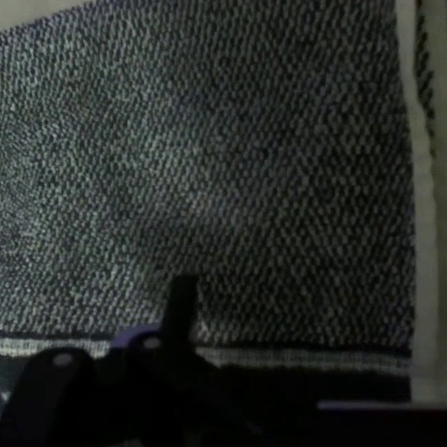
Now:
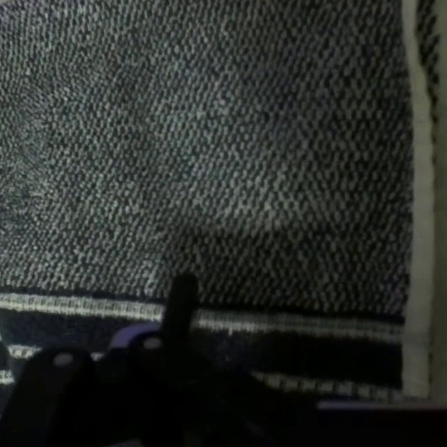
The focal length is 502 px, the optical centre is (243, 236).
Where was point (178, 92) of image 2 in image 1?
[173, 128]
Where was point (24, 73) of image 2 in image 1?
[9, 109]
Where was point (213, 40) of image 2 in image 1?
[206, 76]
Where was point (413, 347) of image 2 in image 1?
[421, 380]
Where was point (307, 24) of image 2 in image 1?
[302, 60]
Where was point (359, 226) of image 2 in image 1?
[362, 259]
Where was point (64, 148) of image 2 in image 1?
[55, 187]
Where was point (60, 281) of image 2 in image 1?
[57, 324]
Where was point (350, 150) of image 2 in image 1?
[351, 185]
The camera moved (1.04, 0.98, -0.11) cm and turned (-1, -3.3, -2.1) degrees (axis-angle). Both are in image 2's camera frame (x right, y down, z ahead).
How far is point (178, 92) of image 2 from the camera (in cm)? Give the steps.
In image 1: (173, 128)
Lens distortion: small
With the camera's turn undone = (173, 128) rotated by (1, 3.3, 2.1) degrees = (206, 118)
Shift in x = 206 − 178 = 28 px
Pixels from centre = 206 − 243 = -37 px
Depth = (focal length × move right − pixels from centre × move ahead) ÷ shift = (502 × 1.04 − (-37) × (-0.11)) ÷ 28 = (522.08 − 4.07) ÷ 28 = 518.01 ÷ 28 = 18.5 cm
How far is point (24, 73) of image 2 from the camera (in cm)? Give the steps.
In image 1: (9, 109)
Lens distortion: small
With the camera's turn undone = (9, 109) rotated by (1, 3.3, 2.1) degrees = (47, 95)
Shift in x = 47 − 24 = 23 px
Pixels from centre = 47 − 243 = -196 px
Depth = (focal length × move right − pixels from centre × move ahead) ÷ shift = (502 × 1.04 − (-196) × (-0.11)) ÷ 23 = (522.08 − 21.56) ÷ 23 = 500.52 ÷ 23 = 21.8 cm
